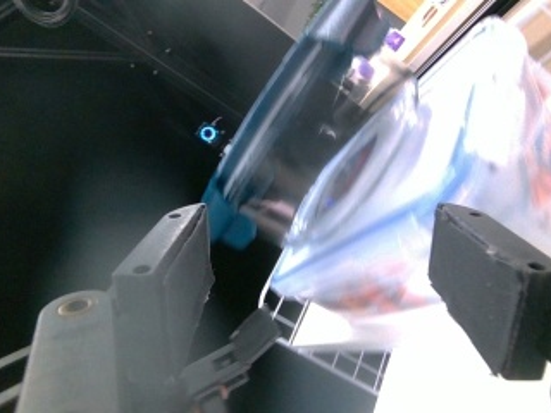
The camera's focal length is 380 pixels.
[request] From where this photo was taken, how far away is the tub at pixel (443, 172) in meters?
[reply] 0.13
[request] Compute the depth of pixel (145, 167) in camera coordinates. Measure in meters.
[reply] 1.45
[request] Work out how far pixel (210, 97) is from the camera's viewpoint. Measure in meters.
[reply] 1.51
[request] Who's closer to the camera, pixel (445, 326) or pixel (169, 198)?
[reply] pixel (445, 326)
